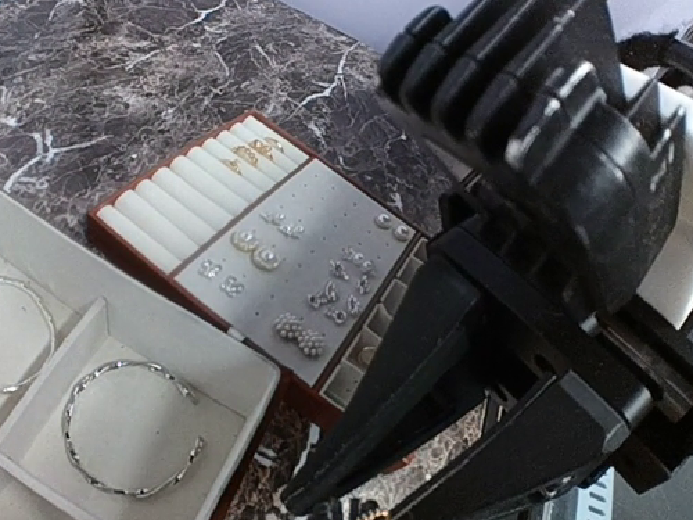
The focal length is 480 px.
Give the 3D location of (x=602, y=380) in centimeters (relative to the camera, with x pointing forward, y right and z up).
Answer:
(9.2, 5.6, -2.6)

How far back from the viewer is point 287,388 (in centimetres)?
22.6

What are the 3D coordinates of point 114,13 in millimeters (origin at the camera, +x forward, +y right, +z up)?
(391, -229, 247)

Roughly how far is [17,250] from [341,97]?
328mm

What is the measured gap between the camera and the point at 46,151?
265mm

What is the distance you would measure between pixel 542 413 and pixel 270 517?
155 millimetres

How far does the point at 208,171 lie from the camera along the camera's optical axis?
0.926ft

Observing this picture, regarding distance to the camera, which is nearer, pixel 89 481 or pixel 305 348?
pixel 89 481

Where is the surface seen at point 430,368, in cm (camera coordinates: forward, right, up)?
(11.5, 2.1, -2.7)

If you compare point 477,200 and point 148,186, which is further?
point 148,186

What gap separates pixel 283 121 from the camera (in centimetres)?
38.2

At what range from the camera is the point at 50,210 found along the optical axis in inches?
9.56

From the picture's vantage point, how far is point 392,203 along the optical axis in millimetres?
372

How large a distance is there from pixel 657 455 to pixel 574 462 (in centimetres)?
3.1

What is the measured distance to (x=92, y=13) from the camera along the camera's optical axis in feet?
1.242

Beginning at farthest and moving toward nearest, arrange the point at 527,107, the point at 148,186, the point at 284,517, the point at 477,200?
1. the point at 148,186
2. the point at 284,517
3. the point at 477,200
4. the point at 527,107

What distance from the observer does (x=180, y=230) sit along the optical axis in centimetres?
24.8

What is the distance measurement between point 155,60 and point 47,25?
120mm

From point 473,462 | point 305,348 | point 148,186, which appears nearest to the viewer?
point 473,462

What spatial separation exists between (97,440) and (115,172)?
0.173m

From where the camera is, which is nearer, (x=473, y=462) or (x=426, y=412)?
(x=473, y=462)

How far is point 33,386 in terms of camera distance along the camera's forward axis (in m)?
0.154
